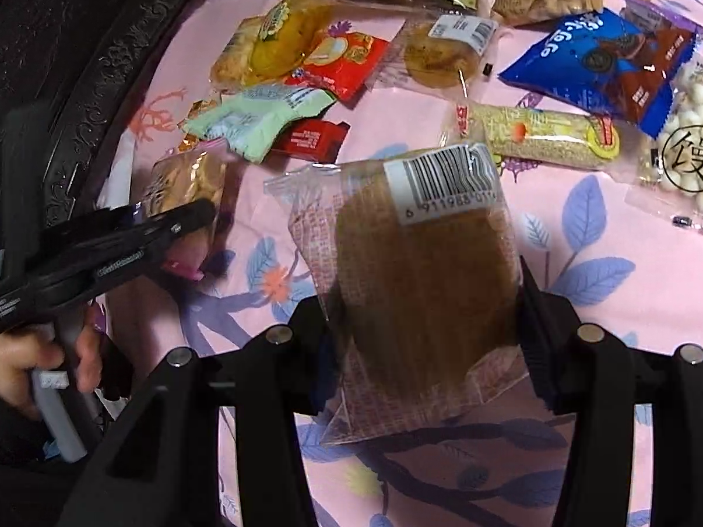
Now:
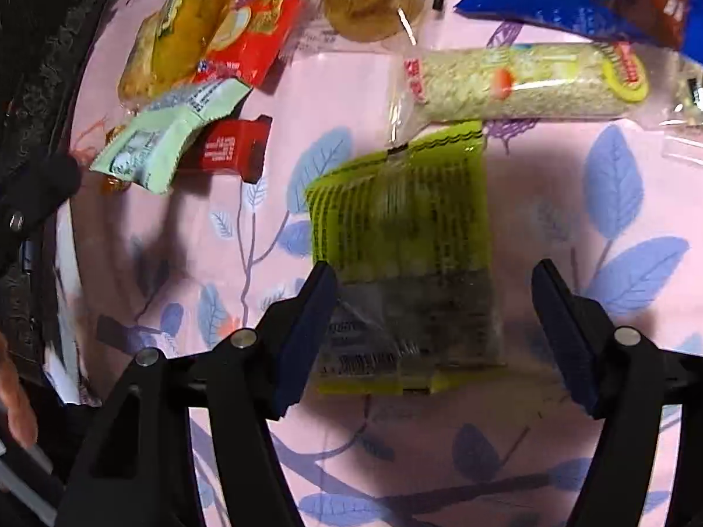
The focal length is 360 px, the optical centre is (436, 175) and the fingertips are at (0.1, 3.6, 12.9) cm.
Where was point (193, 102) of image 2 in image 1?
[288, 100]
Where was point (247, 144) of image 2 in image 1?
[327, 140]
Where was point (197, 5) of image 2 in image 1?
[299, 23]
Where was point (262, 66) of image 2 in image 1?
[351, 86]
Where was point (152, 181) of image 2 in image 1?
[249, 151]
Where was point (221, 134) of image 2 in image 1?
[308, 129]
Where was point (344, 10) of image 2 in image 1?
[421, 61]
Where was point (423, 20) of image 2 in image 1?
[474, 80]
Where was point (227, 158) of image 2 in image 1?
[311, 146]
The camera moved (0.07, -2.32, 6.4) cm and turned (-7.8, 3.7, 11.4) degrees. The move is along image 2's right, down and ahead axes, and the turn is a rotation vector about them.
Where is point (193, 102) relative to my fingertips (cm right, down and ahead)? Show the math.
Same point in image 1: (288, 100)
Lens distortion: too large to triangulate
Estimated depth ≈ 16.6 cm
Right of the camera ≈ -13.8 cm
Down from the camera ≈ -4.1 cm
Offset = (right, down, depth) - fingertips = (-13.8, -4.1, 16.6) - (0.1, 3.6, 12.9) = (-13.9, -7.7, 3.7) cm
Between the fingers? no
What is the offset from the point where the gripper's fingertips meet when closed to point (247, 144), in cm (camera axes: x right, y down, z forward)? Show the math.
Same point in image 1: (327, 140)
Lens distortion: too large to triangulate
Estimated depth ≈ 16.7 cm
Right of the camera ≈ -9.8 cm
Down from the camera ≈ -1.6 cm
Offset = (right, down, depth) - fingertips = (-9.8, -1.6, 16.7) - (0.1, 3.6, 12.9) = (-9.9, -5.2, 3.8) cm
Between the fingers? no
